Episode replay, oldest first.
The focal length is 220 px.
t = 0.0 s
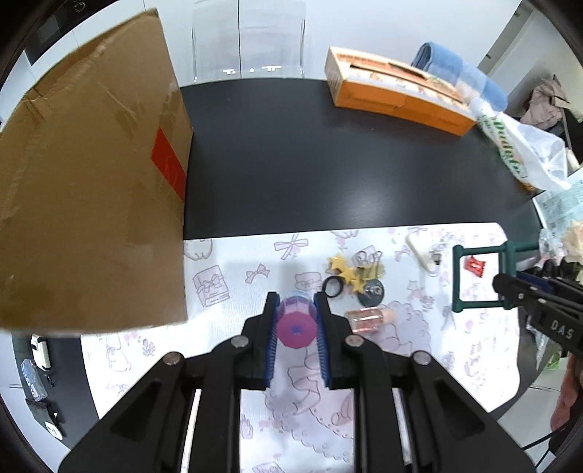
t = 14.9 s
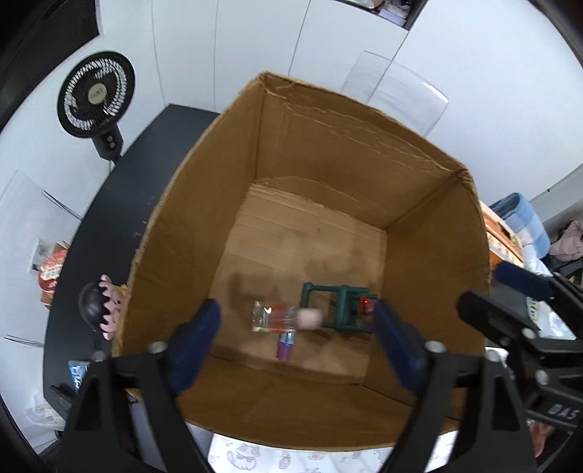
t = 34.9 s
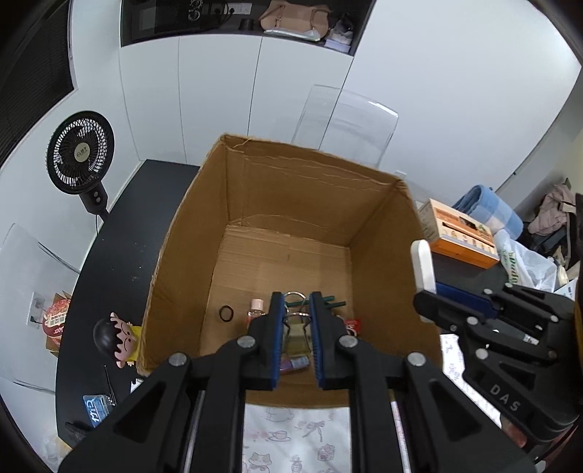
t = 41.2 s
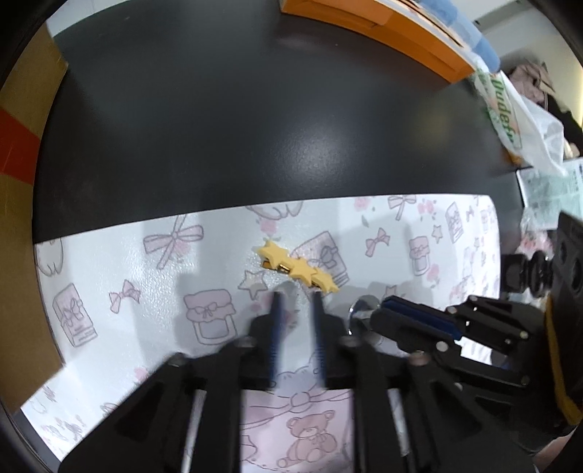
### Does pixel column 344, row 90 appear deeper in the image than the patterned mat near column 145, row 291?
Yes

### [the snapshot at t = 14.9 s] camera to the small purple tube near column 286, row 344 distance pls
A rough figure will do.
284 mm

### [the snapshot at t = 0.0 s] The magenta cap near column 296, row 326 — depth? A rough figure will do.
88 mm

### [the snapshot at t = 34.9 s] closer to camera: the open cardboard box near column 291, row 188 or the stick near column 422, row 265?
The stick

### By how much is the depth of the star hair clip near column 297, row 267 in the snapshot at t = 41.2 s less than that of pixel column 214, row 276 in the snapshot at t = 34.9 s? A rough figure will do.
236 mm

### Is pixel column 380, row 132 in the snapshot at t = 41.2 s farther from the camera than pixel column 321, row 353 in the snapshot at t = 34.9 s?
Yes

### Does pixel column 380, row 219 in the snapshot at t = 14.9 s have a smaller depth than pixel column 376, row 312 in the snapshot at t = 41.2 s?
No

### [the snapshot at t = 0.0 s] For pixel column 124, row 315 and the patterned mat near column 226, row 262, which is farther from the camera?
The patterned mat near column 226, row 262

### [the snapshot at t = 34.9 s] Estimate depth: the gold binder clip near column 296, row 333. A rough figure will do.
120 mm

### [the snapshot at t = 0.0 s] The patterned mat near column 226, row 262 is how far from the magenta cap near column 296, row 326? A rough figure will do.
185 mm

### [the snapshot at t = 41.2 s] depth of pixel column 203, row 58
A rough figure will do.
131 mm

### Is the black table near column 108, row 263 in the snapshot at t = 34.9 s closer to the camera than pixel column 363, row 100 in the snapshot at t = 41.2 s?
No

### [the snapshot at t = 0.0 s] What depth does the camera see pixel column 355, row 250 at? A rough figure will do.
276 mm

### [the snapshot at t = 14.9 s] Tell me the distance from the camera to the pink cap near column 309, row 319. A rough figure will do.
278 mm

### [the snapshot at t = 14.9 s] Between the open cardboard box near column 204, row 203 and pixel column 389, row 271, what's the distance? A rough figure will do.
301 mm

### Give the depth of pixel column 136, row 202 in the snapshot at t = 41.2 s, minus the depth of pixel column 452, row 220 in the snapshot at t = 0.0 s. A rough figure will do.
-195 mm

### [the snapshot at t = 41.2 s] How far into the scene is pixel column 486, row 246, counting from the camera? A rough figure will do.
257 mm

